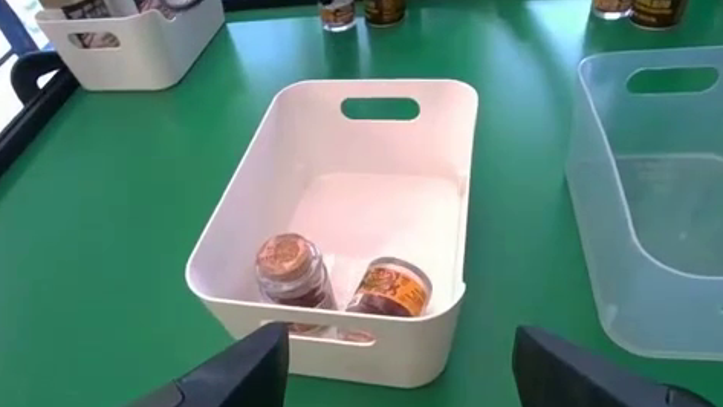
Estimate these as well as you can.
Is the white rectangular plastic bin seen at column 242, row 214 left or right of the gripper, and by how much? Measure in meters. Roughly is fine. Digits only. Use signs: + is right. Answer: -0.08
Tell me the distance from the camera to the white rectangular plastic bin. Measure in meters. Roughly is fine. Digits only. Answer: 0.29
